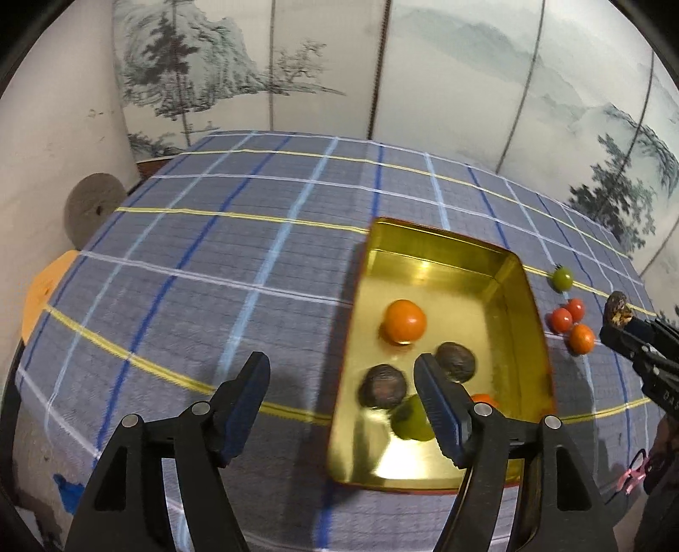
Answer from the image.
Measuring in pixels up from the bottom edge of the photo, is the orange fruit at x=404, y=325 at a greater height than the green fruit at x=408, y=420?
=> yes
Which of the green fruit at x=408, y=420 or the orange fruit at x=404, y=325 survives longer if the picture is cropped upward from its bottom?
=> the orange fruit
